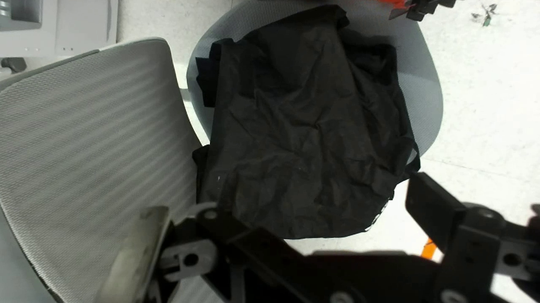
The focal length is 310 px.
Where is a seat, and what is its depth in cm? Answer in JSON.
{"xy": [422, 92], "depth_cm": 61.5}
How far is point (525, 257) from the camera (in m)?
0.112
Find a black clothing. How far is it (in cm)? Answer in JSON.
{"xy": [295, 126], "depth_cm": 43.3}
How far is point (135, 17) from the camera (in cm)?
115.0
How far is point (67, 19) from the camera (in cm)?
88.1
